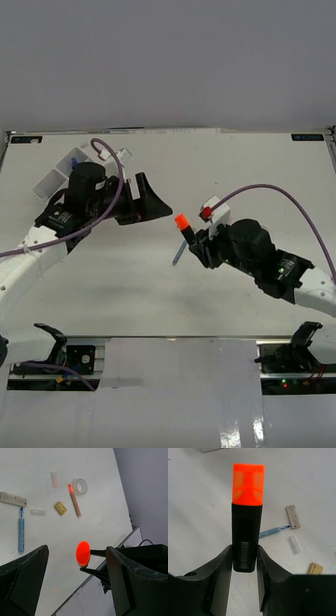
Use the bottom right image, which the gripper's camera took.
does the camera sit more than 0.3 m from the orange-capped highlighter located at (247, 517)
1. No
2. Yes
1

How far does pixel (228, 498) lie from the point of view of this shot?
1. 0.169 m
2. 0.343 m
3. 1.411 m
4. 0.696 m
2

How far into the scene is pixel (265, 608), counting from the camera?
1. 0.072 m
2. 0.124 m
1

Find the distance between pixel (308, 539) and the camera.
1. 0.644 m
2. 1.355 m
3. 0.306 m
3

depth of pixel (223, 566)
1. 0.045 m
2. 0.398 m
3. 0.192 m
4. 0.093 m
4

